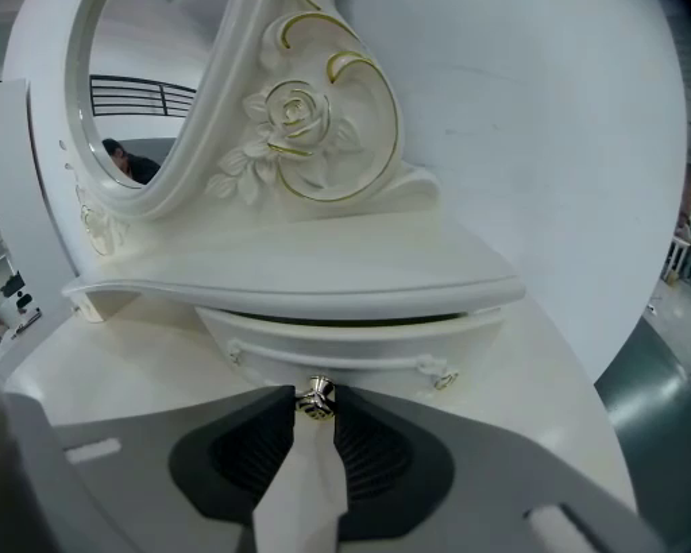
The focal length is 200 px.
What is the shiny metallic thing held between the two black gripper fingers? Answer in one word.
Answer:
Knob
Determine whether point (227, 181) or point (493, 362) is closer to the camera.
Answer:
point (493, 362)
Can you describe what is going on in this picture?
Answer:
A gripper with black, ridged fingers is closed around a shiny metal knob on the front of a small white drawer. The drawer sits under a curved shelf on an ornate white piece of furniture, with a carved rose, gold trim and a mirror above. Part of a person with dark hair shows in the mirror.
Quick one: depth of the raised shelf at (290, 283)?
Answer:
0.107 metres
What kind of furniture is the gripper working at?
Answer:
An ornate white dressing table
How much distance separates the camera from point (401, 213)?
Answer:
0.192 metres
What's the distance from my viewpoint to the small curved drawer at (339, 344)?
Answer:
0.099 metres
